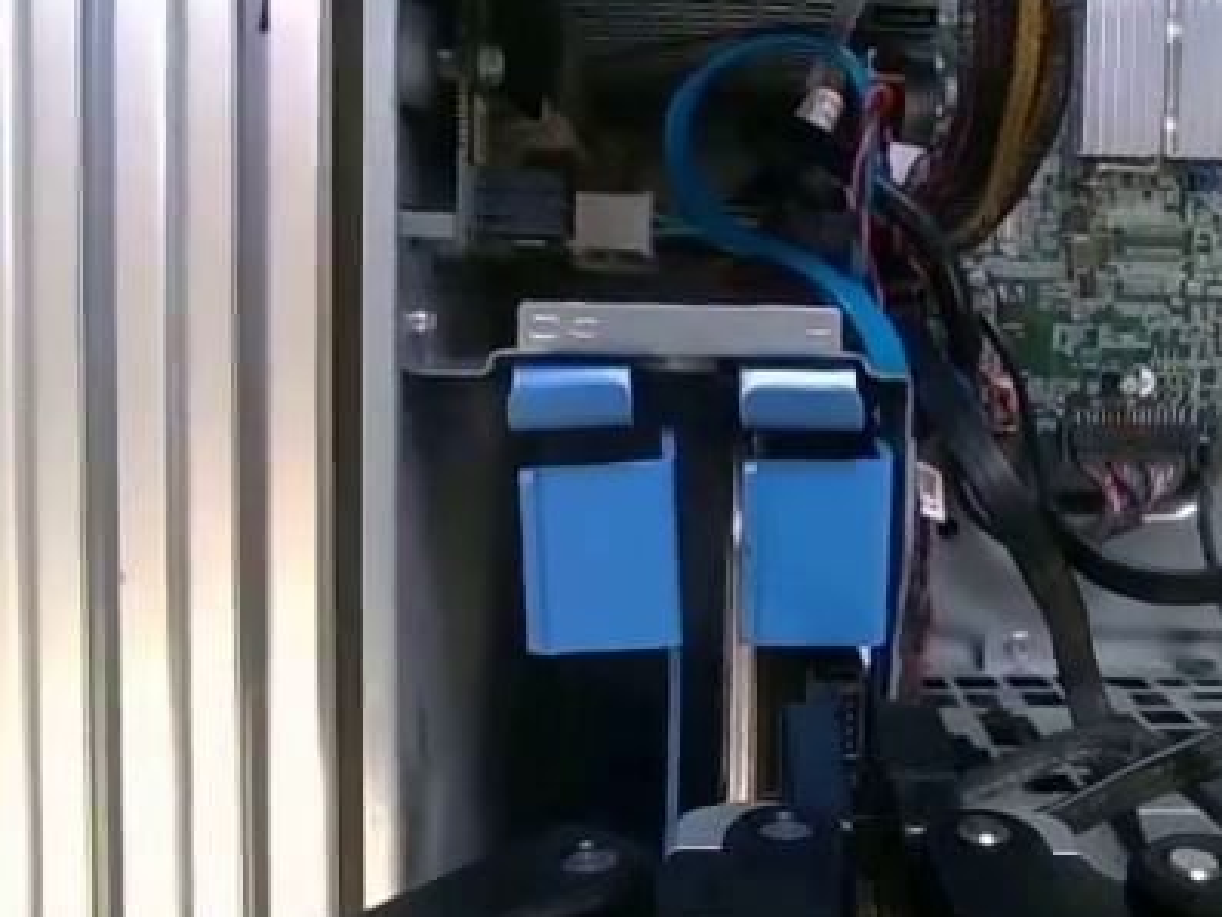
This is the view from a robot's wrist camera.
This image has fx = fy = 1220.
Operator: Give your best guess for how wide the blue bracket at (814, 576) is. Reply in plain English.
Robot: Around 2.1 cm across.
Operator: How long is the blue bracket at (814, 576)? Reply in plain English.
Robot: I'd guess 3.8 cm.
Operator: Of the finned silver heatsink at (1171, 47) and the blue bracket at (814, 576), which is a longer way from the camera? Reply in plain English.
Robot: the finned silver heatsink
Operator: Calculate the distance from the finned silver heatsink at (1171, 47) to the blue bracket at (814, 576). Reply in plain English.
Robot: Roughly 19.1 cm.
